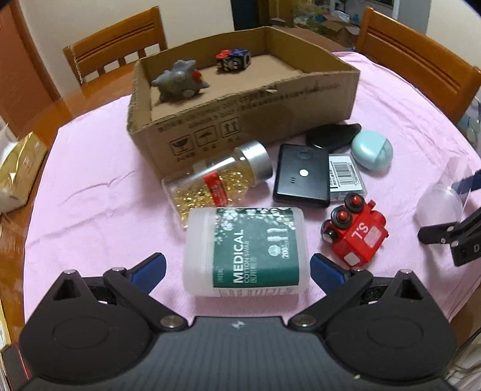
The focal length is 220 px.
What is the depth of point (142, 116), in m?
0.22
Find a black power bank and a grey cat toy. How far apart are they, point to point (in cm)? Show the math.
Black power bank: at (303, 167), depth ≈ 19.7 cm
Grey cat toy: at (181, 82), depth ≈ 25.6 cm
Difference across the image ≈ 18.3 cm
Depth difference = 25.6 - 19.7 = 5.9 cm
Total distance = √(difference across the image² + depth difference²) = √(18.3² + 5.9²) = 19.2 cm
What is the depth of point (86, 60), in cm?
54.3
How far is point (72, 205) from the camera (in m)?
0.23
